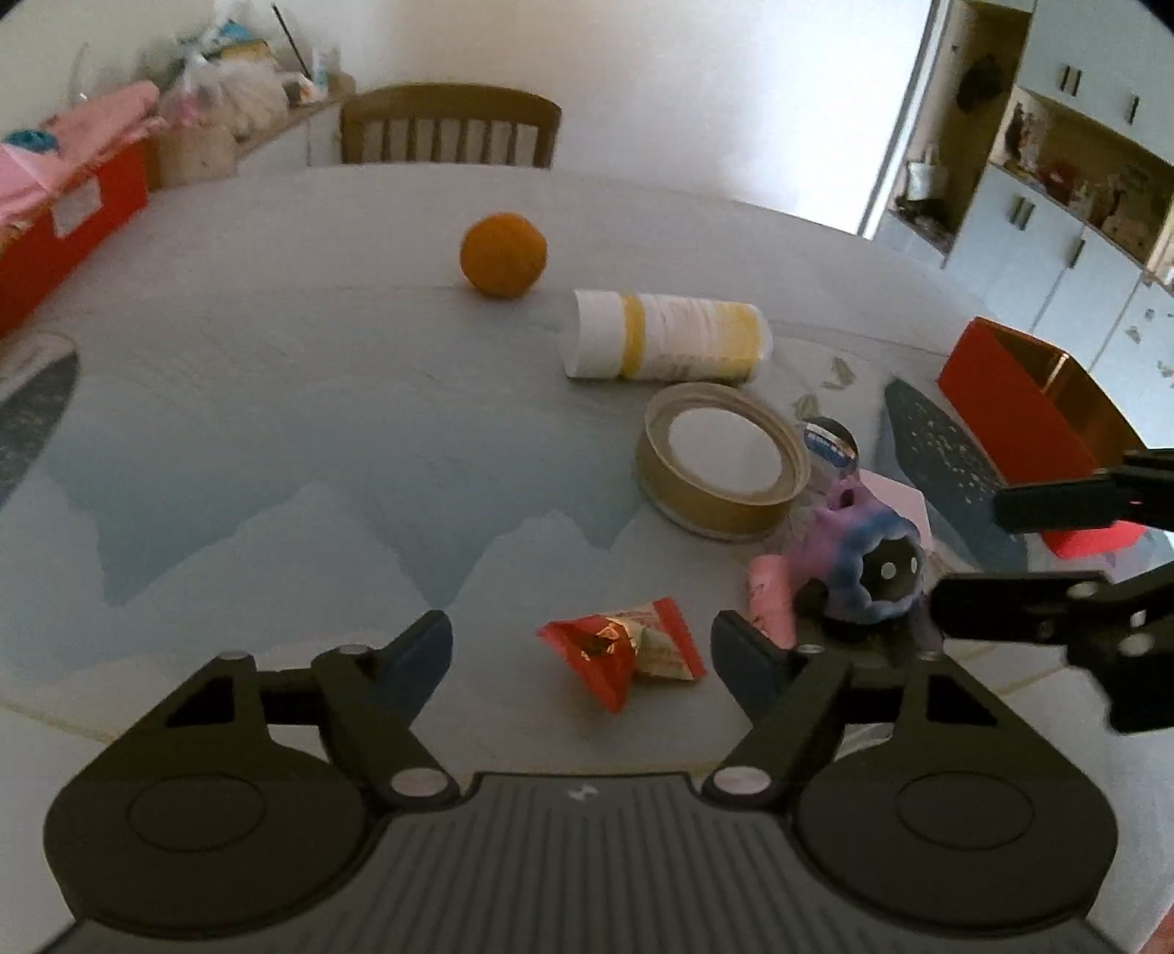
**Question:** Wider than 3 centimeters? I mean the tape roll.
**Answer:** Yes

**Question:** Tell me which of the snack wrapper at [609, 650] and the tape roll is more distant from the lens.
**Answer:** The tape roll

